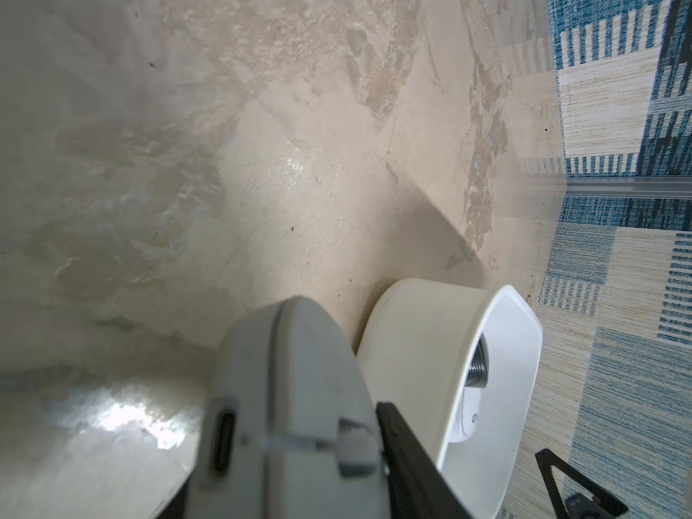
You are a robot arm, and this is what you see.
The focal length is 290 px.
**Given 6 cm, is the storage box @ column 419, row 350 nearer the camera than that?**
no

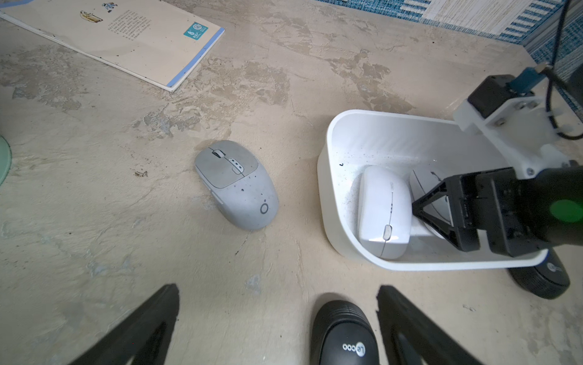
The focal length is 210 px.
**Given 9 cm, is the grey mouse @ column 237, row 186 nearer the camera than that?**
no

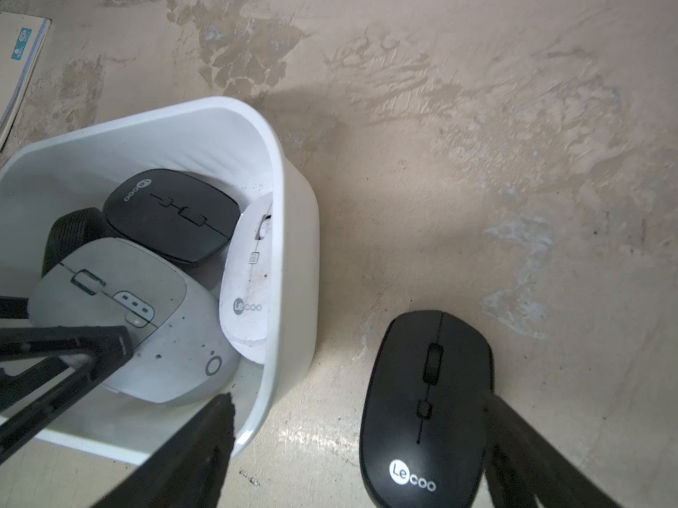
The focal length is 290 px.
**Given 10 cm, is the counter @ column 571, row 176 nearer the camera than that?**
no

